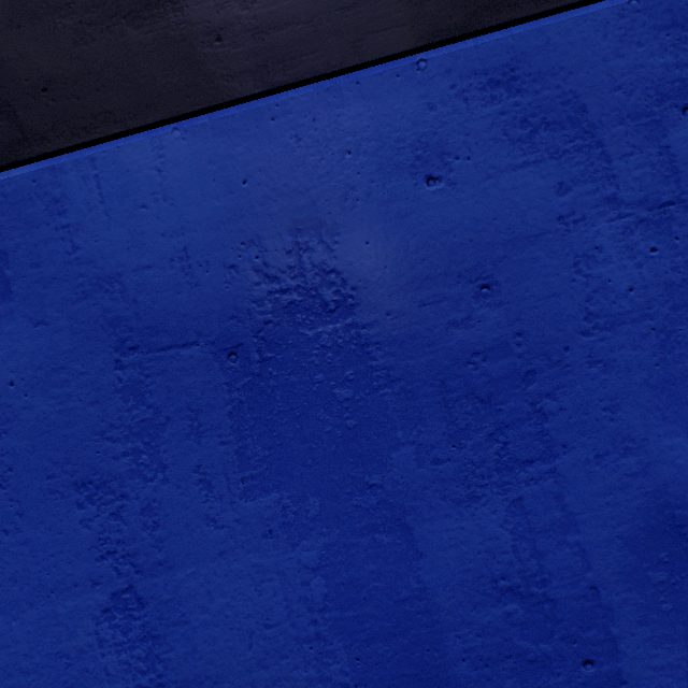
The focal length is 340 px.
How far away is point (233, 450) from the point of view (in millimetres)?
1390

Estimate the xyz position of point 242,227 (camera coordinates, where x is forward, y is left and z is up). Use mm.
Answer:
(1403, 414, 476)

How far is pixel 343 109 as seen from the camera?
4.59 ft

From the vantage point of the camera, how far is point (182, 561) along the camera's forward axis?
1.39 metres

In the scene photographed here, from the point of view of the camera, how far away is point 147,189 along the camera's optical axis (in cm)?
142

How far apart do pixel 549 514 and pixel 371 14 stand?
83.9 inches

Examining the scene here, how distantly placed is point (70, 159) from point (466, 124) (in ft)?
5.36

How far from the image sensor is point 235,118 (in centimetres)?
141

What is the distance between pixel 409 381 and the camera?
138cm

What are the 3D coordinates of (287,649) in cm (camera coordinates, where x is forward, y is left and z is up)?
(137, 22, -122)

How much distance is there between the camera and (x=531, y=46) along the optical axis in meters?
1.38

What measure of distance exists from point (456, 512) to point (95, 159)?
2056mm

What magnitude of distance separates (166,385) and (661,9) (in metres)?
2.50

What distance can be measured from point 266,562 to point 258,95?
6.24ft

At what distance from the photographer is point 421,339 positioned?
4.52 ft

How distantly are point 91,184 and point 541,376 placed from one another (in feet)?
6.53

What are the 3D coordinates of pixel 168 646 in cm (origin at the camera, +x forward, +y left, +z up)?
(138, 71, -122)

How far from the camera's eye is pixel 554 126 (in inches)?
54.2
